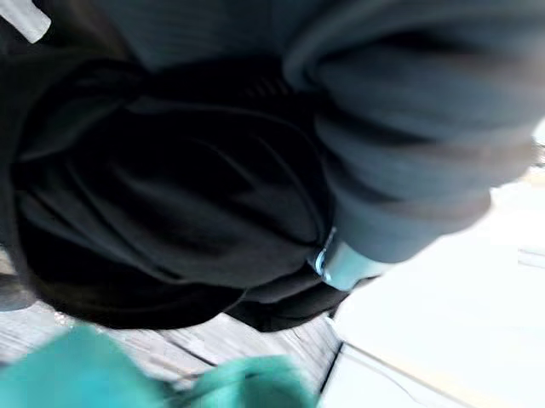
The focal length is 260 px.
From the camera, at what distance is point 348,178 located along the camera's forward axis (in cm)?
8.0

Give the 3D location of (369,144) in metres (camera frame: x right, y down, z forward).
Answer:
(0.023, -0.018, 0.067)

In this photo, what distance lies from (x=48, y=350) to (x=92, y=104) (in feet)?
0.336

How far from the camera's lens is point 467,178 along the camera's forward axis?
0.222 feet

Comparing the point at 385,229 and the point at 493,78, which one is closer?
the point at 493,78

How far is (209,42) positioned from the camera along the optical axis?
82 millimetres

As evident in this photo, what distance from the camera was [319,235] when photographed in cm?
9.1

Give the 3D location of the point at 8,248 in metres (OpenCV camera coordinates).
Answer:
(-0.120, 0.016, 0.113)

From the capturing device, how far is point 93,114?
0.089m

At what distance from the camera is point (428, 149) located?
0.207 ft

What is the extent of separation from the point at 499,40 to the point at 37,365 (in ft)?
0.592

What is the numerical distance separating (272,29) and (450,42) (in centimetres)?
4.7

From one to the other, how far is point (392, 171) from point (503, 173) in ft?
0.096

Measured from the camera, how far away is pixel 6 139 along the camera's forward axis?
0.286 feet

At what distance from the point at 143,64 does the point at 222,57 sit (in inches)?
1.16

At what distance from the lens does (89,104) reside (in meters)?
0.090

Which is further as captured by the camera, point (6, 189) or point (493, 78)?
point (6, 189)

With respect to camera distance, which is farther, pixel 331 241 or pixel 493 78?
pixel 331 241

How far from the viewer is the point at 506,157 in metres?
0.066

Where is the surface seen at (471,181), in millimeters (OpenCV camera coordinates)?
(51, -8, 68)

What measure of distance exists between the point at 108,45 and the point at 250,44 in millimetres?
73
